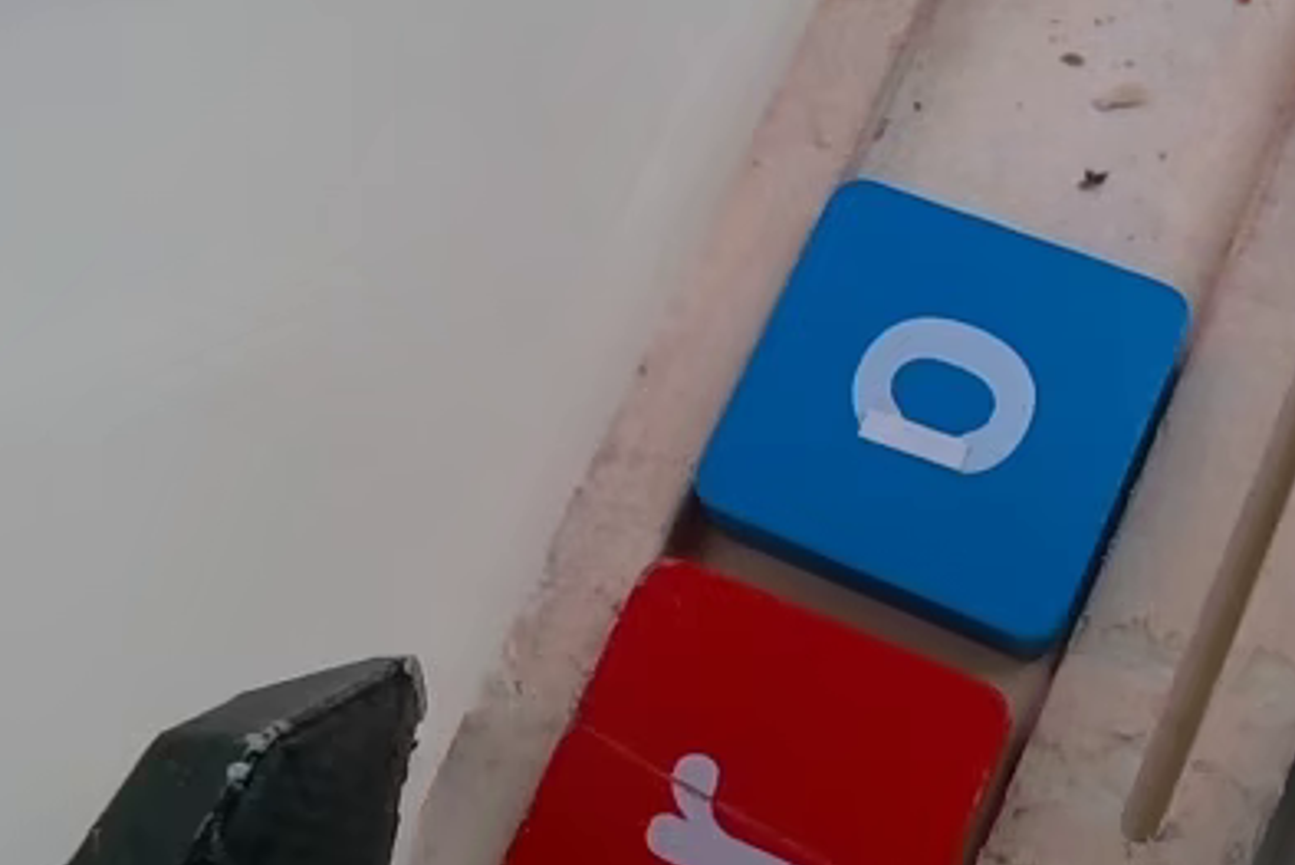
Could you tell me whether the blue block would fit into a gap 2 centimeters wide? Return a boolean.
False
